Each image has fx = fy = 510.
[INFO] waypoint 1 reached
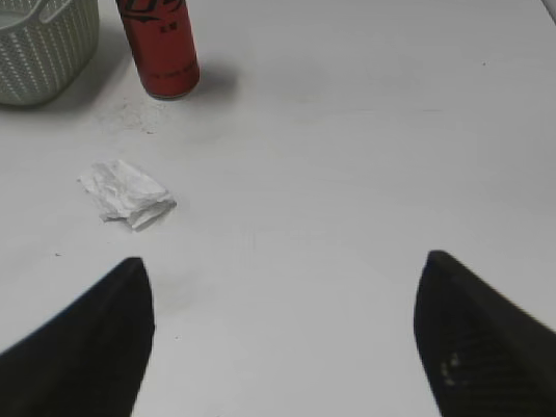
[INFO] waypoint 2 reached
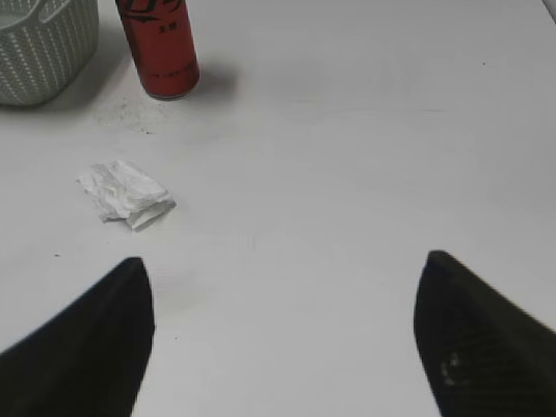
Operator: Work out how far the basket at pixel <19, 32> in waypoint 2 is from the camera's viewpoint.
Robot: Close to 15.2 inches.
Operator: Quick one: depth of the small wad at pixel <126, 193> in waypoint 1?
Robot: 15.1 inches, roughly.
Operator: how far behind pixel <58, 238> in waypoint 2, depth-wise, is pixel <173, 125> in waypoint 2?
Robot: 2.5 inches.
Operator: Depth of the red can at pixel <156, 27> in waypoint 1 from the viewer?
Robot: Its depth is about 15.8 inches.
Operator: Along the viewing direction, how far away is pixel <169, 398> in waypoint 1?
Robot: Looks like 12.0 inches.
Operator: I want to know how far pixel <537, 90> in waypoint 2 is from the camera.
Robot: Maybe 17.4 inches.
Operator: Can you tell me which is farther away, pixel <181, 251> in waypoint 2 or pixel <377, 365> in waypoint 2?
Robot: Pixel <181, 251> in waypoint 2.
